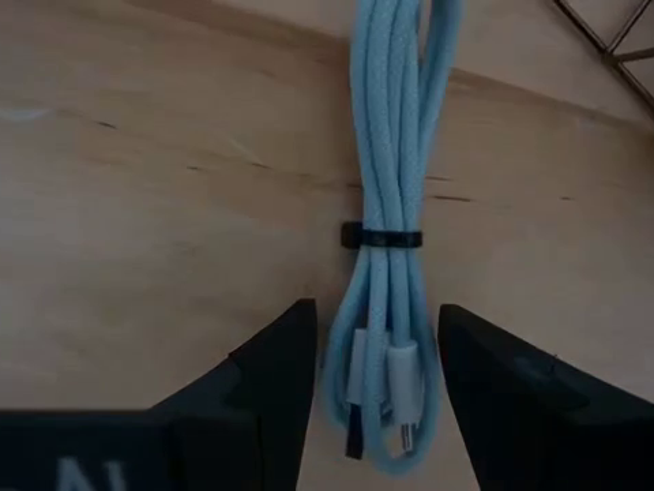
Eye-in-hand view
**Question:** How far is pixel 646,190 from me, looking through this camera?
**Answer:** Pixel 646,190 lies at roughly 0.112 meters from the camera.

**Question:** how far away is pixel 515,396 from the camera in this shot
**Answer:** Along the camera's viewing axis, pixel 515,396 is 0.067 meters out.

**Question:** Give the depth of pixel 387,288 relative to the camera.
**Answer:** The camera is separated from pixel 387,288 by 0.096 meters.

